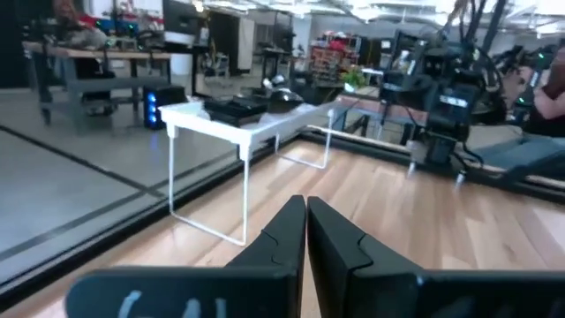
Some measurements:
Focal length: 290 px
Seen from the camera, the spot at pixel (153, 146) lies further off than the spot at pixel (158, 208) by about 2.77 m.
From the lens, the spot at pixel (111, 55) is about 2.94 m away.
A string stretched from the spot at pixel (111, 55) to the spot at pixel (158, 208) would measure 3.24 m.
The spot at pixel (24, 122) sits 3.33 m from the camera.
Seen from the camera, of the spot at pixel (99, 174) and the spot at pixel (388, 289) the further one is the spot at pixel (99, 174).
